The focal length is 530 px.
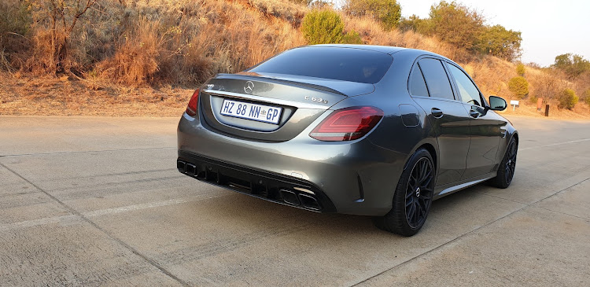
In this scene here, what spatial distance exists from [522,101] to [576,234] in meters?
35.6

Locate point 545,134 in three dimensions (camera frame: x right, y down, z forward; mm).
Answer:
(7879, -272, 16641)

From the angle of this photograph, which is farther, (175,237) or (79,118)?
(79,118)

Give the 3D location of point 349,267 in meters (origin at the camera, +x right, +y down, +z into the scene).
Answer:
(0.37, 0.84, 3.59)

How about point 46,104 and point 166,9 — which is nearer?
point 46,104

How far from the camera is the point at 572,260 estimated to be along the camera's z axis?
412 cm

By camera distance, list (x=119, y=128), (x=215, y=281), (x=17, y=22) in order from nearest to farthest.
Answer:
(x=215, y=281) → (x=119, y=128) → (x=17, y=22)

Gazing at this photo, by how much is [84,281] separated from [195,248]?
2.80ft

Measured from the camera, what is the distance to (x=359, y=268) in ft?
11.8

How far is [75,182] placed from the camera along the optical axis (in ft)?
16.8

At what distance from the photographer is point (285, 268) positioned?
11.4 ft

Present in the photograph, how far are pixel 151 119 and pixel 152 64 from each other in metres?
3.85

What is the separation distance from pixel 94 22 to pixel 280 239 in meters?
14.0

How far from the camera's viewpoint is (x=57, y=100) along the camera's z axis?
11281 millimetres

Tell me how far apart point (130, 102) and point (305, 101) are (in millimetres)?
9680

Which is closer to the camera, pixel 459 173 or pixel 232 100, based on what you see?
pixel 232 100

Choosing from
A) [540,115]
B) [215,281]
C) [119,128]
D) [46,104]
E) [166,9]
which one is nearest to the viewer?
[215,281]

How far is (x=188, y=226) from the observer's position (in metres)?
4.12

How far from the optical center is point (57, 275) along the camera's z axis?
3.02m

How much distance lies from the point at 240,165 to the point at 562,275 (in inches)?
95.8

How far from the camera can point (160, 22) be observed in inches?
662

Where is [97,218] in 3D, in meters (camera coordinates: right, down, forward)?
(-1.53, 0.58, 4.10)

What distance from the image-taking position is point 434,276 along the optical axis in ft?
11.6
